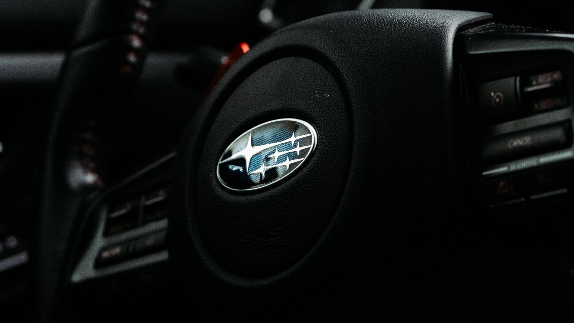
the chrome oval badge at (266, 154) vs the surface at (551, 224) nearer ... surface at (551, 224)
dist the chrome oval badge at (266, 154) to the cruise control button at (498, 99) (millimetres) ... 115
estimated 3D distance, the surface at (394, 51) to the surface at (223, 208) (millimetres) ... 115
